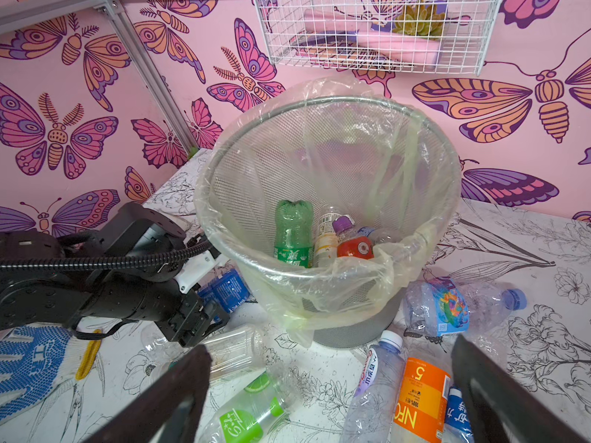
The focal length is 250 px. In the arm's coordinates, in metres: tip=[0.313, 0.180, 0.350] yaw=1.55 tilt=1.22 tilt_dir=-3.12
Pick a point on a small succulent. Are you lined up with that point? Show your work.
Small succulent: at (418, 17)
Going straight down, the gripper lands at: (362, 439)
Error right in the image ≈ 0.104 m
Error up in the image ≈ 0.329 m
Image right, in the arm's axes = (cos(yaw), sin(yaw)) = (cos(1.55), sin(1.55)) = (0.021, 1.000)
Image up, in the arm's axes = (-sin(yaw), cos(yaw)) = (-1.000, 0.021)
Move = error right × image right + error up × image up = 0.104 × (0.021, 1.000) + 0.329 × (-1.000, 0.021) = (-0.327, 0.111) m
Goal = tip + move = (0.313, 0.180) + (-0.327, 0.111) = (-0.014, 0.291) m
Length of the move = √((-0.327)² + 0.111²) = 0.345 m
Lined up (within 0.02 m)? 0.345 ≥ 0.02, so no
